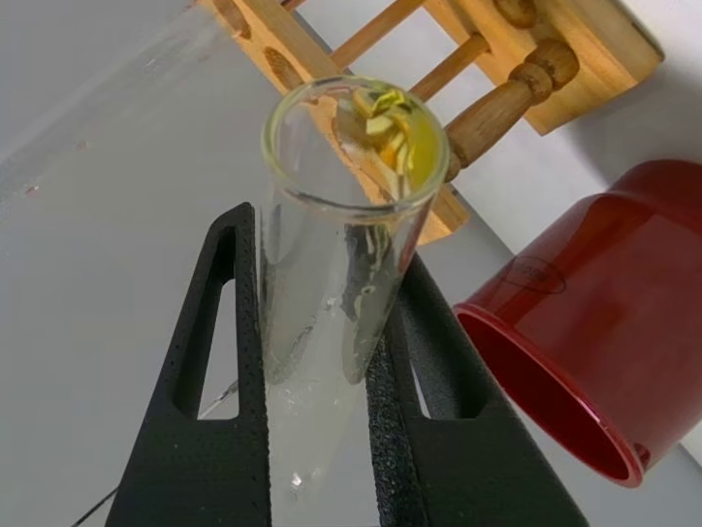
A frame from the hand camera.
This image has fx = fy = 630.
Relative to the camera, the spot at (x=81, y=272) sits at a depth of 0.391 metres.
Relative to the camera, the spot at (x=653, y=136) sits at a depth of 0.235 metres.
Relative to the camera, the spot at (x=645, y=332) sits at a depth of 0.203 metres.
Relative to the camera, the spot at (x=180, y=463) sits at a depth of 0.074 metres.
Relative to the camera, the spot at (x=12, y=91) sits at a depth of 0.384 metres.
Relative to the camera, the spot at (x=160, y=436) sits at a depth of 0.077 metres.
